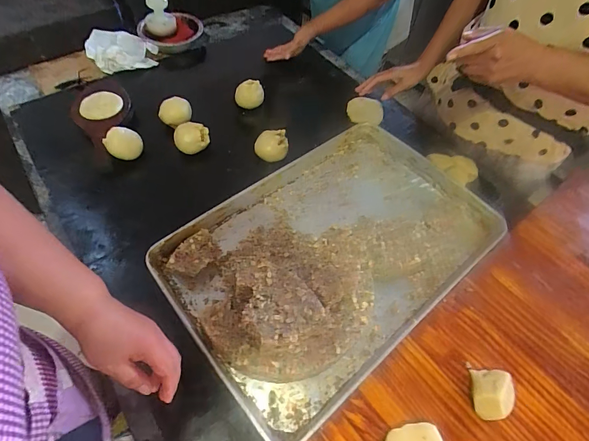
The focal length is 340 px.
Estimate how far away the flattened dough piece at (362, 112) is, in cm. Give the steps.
Opposite edges: (346, 110), (383, 110)
True size ~ 10.5 cm
Apparent size = 383 - 346 = 37 px
Depth = focal length * true size / apparent size = 340 * 10.5 / 37 = 96.5 cm
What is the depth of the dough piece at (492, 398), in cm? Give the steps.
Opposite edges: (491, 369), (491, 421)
True size ~ 7.6 cm
Apparent size = 421 - 369 = 52 px
Depth = focal length * true size / apparent size = 340 * 7.6 / 52 = 49.7 cm
